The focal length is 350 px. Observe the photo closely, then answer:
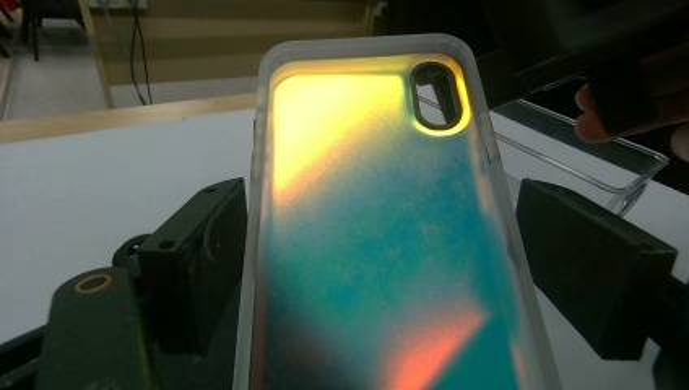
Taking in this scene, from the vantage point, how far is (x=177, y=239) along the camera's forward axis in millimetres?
68

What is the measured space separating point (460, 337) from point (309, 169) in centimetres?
5.4

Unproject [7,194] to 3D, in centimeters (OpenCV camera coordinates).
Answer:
(-24.1, -0.1, 25.0)

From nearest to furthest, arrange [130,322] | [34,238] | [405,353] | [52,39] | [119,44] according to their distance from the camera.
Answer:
[130,322] → [405,353] → [34,238] → [119,44] → [52,39]

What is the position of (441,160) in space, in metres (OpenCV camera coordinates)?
(0.025, -0.009, 0.093)

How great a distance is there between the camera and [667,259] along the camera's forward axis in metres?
0.065

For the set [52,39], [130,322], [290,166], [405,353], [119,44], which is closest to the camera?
[130,322]

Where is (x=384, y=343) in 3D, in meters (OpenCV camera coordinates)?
(0.008, 0.032, 0.075)

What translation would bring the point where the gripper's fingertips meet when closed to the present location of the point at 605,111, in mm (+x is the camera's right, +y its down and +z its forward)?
(109, -40, 48)

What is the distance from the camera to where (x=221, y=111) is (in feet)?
1.508

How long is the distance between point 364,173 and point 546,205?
45 millimetres

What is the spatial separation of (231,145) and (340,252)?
0.953 ft

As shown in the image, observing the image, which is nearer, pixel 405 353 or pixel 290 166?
pixel 405 353

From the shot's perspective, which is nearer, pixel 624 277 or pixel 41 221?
pixel 624 277

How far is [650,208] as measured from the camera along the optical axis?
1.093ft

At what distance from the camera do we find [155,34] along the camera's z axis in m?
1.395

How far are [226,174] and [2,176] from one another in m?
0.162

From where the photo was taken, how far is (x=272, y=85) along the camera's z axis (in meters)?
0.106

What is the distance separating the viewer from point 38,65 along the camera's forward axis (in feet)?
5.962

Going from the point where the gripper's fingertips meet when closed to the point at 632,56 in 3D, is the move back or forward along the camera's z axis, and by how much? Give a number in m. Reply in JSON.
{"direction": "forward", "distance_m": 0.040}

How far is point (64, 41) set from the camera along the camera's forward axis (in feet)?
7.107

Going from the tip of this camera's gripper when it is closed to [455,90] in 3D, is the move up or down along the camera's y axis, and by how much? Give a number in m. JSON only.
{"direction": "up", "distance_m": 0.032}

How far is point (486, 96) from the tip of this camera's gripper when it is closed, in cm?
8.6

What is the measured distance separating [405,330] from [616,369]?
7.52 inches

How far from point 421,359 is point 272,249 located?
41mm

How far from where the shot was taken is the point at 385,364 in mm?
74
